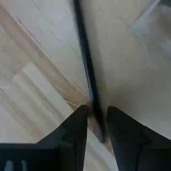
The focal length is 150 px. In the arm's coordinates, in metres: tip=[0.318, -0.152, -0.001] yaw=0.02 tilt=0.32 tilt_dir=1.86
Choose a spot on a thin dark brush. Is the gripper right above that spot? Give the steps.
Thin dark brush: pixel (86, 71)
Spot straight below the gripper: (100, 113)
Gap right in the image ≈ -0.008 m
Gap up in the image ≈ 0.029 m
Image right, in the arm's axes = (cos(yaw), sin(yaw)) = (cos(0.02), sin(0.02)) = (1.000, 0.020)
Image up, in the arm's axes = (-sin(yaw), cos(yaw)) = (-0.020, 1.000)
Move = gap right × image right + gap up × image up = -0.008 × (1.000, 0.020) + 0.029 × (-0.020, 1.000) = (-0.009, 0.029) m
Goal = tip + move = (0.318, -0.152) + (-0.009, 0.029) = (0.309, -0.123) m
Length of the move = √((-0.009)² + 0.029²) = 0.030 m
Lined up (within 0.02 m)? 0.030 ≥ 0.02, so no
